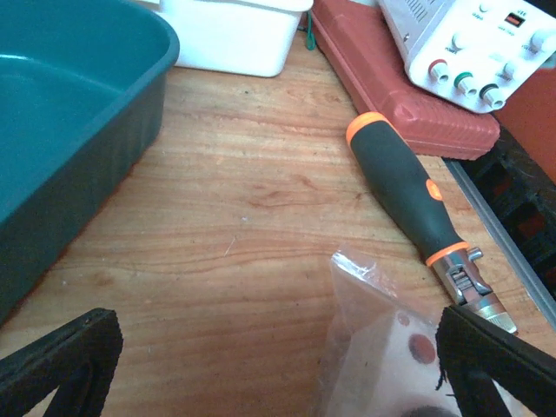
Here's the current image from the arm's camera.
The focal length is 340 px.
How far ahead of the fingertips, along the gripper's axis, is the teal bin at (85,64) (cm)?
17.9 cm
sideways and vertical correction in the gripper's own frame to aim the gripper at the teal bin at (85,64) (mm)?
left by 136 mm, up by 56 mm
